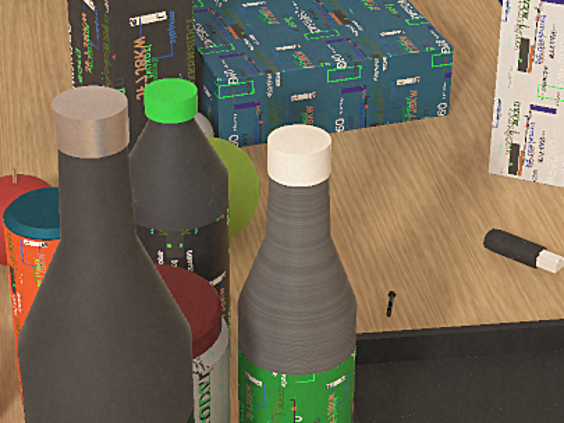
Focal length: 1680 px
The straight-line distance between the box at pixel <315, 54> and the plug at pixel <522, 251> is 25 cm.
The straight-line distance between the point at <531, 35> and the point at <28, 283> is 43 cm.
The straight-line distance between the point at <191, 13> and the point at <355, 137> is 16 cm.
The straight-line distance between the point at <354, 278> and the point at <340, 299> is 29 cm.
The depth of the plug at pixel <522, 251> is 112 cm.
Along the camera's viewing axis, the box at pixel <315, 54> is 127 cm out.
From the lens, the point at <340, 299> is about 82 cm away.
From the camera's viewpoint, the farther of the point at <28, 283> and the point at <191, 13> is the point at <191, 13>.
